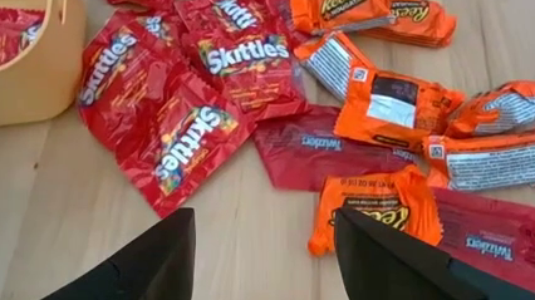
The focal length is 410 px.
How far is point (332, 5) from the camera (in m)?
0.290
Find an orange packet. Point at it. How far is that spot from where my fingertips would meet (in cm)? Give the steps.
Where the fingertips would meet: pixel (270, 229), depth ~ 11.0 cm
Orange packet: pixel (511, 160), depth ~ 23.9 cm
Forward = object depth - fingertip depth = 23.9 - 11.0 = 12.9 cm
Right of the fingertips ~ 15.5 cm
Down from the fingertips ~ -1.8 cm
Distance = sqrt(forward**2 + right**2 + down**2) = sqrt(12.9**2 + 15.5**2 + (-1.8)**2) = 20.2 cm
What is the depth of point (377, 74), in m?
0.257
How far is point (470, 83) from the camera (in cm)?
28.0
